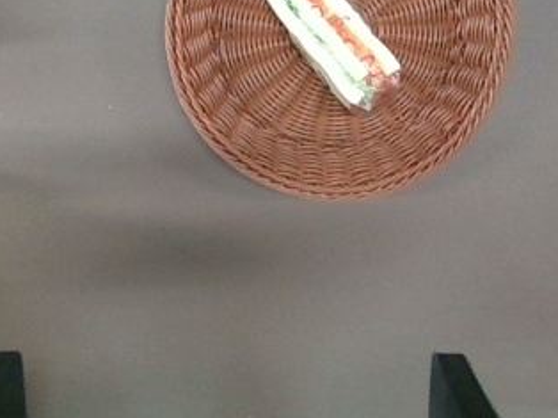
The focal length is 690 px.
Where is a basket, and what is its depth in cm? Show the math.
Position in the image: (226, 63)
Edges: (166, 23), (514, 23)
Apparent size = 514 - 166 = 348 px
Physical size ~ 29.1 cm
Distance from the camera = focal length * physical size / apparent size = 690 * 29.1 / 348 = 57.7 cm
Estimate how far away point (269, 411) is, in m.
0.723
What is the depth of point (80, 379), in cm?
71.3
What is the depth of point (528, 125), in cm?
65.2
